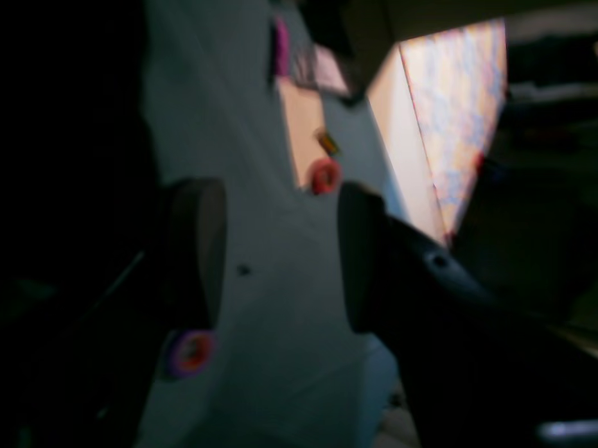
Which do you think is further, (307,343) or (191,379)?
(307,343)

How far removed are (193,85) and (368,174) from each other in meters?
0.35

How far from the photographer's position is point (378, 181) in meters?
0.62

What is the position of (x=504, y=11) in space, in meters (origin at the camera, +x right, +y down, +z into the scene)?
(0.268, -0.277, 0.472)

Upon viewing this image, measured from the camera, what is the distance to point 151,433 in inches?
12.75

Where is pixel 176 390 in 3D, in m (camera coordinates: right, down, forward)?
(-0.121, 0.165, 0.341)

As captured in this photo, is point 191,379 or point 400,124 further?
point 400,124

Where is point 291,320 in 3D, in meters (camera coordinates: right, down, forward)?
(-0.011, 0.132, 0.481)

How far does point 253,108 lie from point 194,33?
0.09m

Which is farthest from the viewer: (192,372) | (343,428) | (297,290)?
(343,428)

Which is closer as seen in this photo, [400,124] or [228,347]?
[228,347]

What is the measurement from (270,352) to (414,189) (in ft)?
1.53

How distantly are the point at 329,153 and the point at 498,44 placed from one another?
36.57 inches

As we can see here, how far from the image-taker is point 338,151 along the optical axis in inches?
19.68

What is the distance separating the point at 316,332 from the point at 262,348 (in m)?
0.12

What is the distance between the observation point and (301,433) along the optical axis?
544 millimetres

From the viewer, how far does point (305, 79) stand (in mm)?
411

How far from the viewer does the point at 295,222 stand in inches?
17.79

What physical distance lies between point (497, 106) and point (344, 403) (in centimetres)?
104.3

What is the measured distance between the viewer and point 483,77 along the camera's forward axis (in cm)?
100.0

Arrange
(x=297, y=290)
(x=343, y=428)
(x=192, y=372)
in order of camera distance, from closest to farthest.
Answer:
1. (x=192, y=372)
2. (x=297, y=290)
3. (x=343, y=428)

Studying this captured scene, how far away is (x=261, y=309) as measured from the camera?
42.7 cm

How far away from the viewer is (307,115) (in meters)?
0.43
